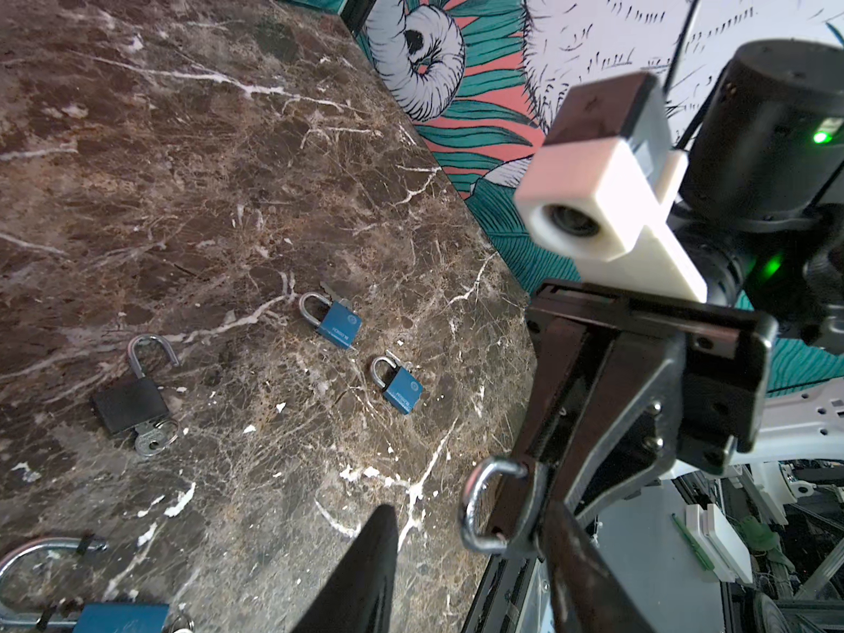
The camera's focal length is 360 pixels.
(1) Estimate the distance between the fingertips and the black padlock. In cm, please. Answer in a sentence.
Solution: From the end effector fingertips to the black padlock it is 26.1cm.
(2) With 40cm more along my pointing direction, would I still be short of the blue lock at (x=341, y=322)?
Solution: No.
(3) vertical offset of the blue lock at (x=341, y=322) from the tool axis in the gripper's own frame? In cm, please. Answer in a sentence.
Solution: For the arm to point straight at the blue lock at (x=341, y=322), its up/down shift in the gripper frame is 8.7cm down.
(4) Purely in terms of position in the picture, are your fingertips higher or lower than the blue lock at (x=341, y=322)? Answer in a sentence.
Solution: In the picture, the fingertips appear lower than the blue lock at (x=341, y=322).
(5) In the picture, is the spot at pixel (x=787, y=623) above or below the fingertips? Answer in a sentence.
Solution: The spot at pixel (x=787, y=623) appears below the fingertips in the picture.
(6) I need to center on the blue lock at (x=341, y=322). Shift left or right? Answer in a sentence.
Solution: Relative to my fingers, the blue lock at (x=341, y=322) is on my left.
